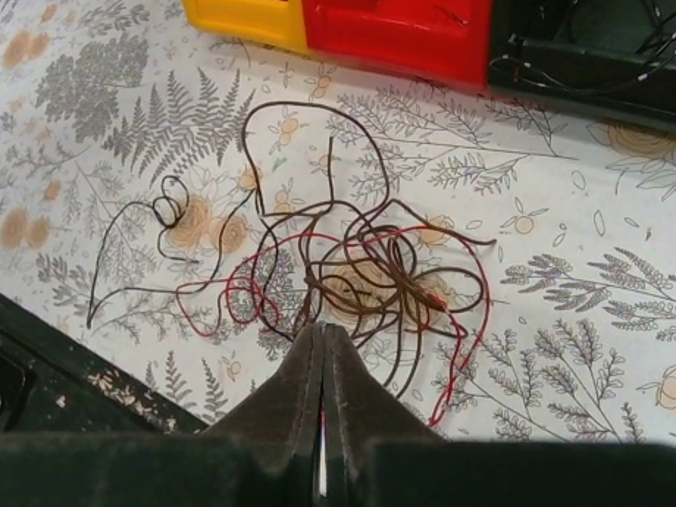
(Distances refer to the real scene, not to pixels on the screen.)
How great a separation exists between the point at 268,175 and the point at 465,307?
0.170m

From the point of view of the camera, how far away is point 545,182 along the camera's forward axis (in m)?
0.293

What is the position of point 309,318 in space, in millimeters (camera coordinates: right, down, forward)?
(-17, 38, 336)

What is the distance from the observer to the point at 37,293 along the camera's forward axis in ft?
1.546

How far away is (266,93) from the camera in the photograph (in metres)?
0.407

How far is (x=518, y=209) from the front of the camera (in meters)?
0.296

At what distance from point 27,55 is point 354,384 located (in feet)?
2.071

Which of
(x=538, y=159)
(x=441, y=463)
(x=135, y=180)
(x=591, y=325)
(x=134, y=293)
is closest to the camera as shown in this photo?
(x=441, y=463)

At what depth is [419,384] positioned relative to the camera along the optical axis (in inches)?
11.59

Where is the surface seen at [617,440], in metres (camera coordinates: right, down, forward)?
(0.120, 0.080, 0.246)

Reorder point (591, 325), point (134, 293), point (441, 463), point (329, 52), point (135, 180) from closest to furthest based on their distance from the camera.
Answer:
point (441, 463)
point (591, 325)
point (329, 52)
point (134, 293)
point (135, 180)

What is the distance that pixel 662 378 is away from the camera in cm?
24.4

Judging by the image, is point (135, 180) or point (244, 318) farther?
point (135, 180)

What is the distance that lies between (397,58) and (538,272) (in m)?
0.139

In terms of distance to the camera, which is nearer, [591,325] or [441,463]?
[441,463]

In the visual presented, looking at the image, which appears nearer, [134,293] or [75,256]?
[134,293]

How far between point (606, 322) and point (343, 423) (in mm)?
215

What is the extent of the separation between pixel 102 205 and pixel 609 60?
0.375 m

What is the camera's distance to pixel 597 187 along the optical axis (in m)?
0.280

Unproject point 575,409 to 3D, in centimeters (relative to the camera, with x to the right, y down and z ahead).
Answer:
(10.6, 7.0, 25.7)

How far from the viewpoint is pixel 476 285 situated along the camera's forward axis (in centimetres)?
29.5

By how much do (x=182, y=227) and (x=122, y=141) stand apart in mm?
117

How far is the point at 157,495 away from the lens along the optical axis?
32mm
